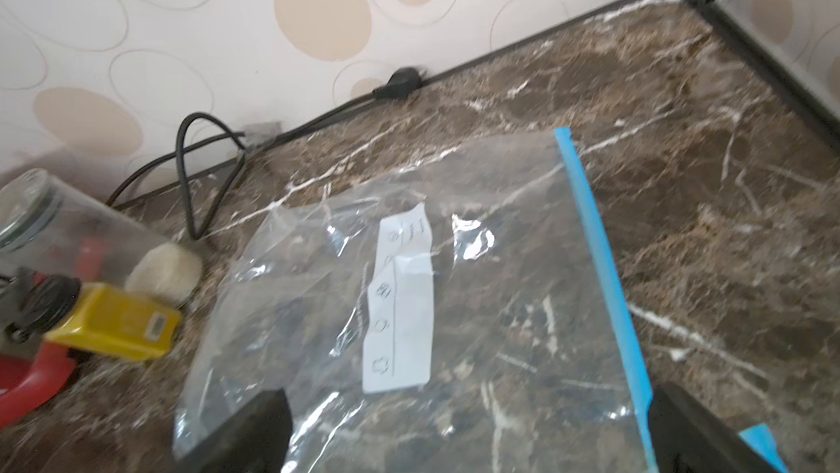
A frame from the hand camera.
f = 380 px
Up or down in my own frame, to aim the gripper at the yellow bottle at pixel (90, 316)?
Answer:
down
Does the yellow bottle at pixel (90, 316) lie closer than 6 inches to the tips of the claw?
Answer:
no
